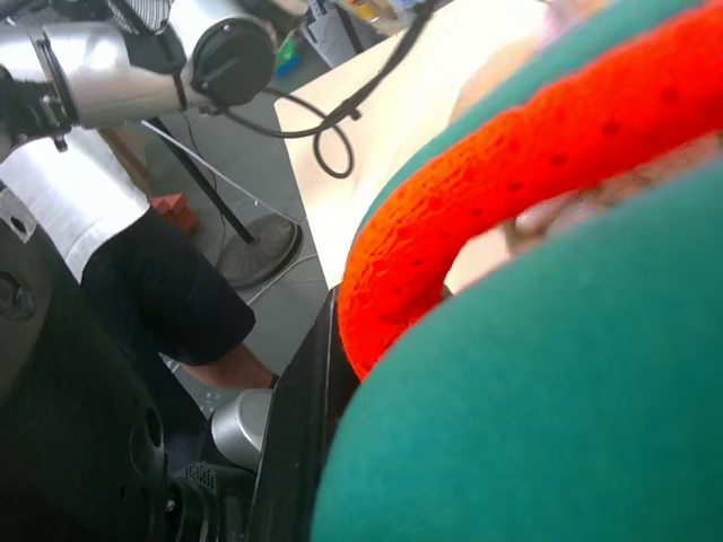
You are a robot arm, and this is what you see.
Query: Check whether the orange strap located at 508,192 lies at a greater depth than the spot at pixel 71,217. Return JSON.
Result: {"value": false}
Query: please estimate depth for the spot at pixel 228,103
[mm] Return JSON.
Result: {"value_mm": 331}
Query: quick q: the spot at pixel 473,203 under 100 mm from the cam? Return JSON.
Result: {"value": true}
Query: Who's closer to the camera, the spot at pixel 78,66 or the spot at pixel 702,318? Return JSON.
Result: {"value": "spot at pixel 702,318"}
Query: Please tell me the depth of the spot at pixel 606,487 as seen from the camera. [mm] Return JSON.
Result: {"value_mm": 50}
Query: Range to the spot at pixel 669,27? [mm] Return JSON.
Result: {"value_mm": 53}
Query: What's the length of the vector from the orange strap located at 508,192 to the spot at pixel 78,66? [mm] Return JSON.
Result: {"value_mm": 327}
